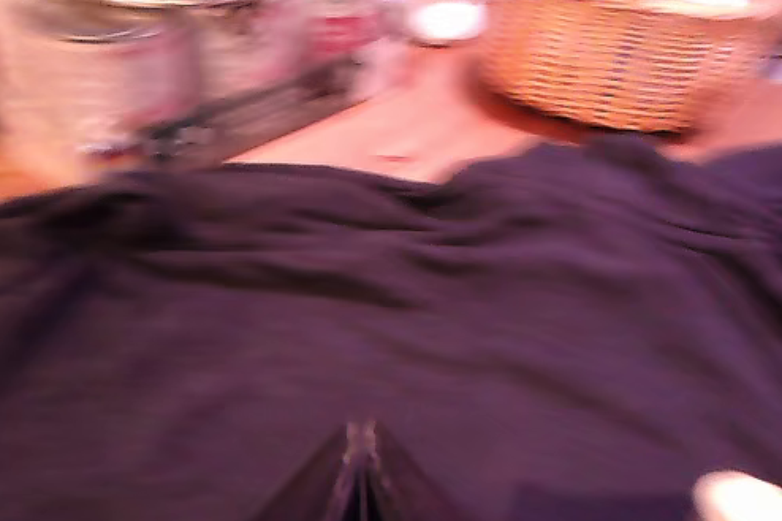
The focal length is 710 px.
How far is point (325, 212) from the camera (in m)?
0.47
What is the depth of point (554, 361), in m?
0.40
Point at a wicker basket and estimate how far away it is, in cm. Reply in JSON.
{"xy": [627, 37], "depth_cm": 55.0}
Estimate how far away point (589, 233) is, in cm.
44.8
